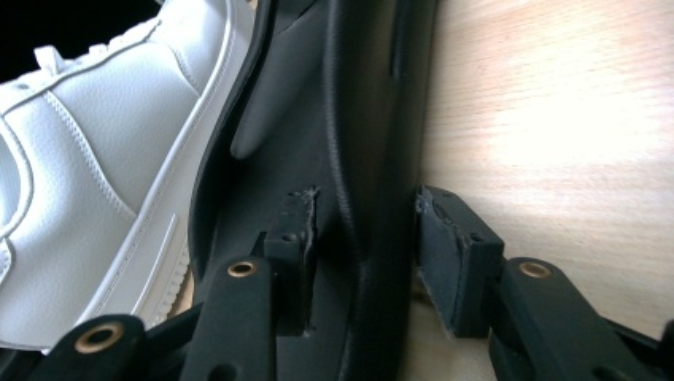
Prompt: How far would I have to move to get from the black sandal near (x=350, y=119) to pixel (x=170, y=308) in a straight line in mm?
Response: 156 mm

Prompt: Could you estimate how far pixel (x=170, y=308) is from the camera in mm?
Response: 183 mm

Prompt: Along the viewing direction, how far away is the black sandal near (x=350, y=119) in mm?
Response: 86 mm

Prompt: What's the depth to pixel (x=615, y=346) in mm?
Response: 48 mm

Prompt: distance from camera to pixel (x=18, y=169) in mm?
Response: 148 mm

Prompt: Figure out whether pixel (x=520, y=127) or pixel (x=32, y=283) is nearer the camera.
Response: pixel (x=520, y=127)

